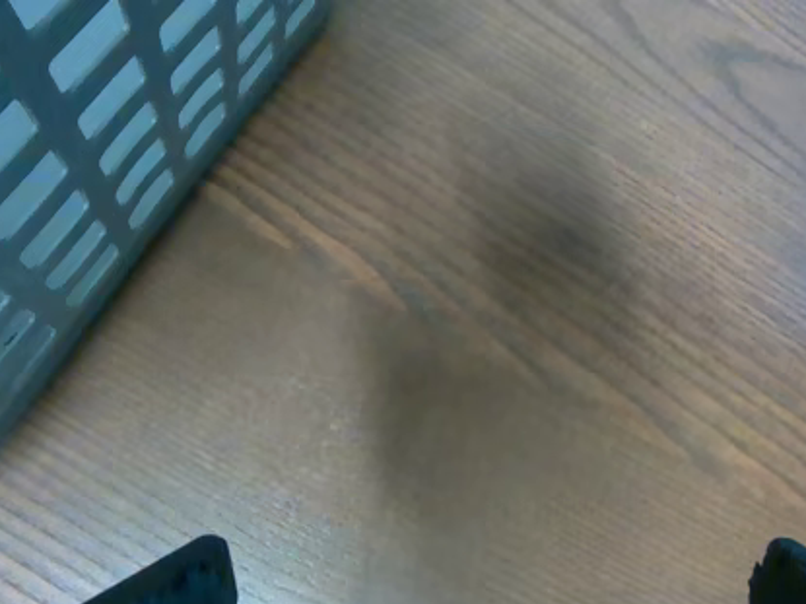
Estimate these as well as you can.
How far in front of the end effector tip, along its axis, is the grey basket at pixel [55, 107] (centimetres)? 9.6 centimetres
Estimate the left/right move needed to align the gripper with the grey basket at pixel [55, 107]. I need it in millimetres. left 108 millimetres
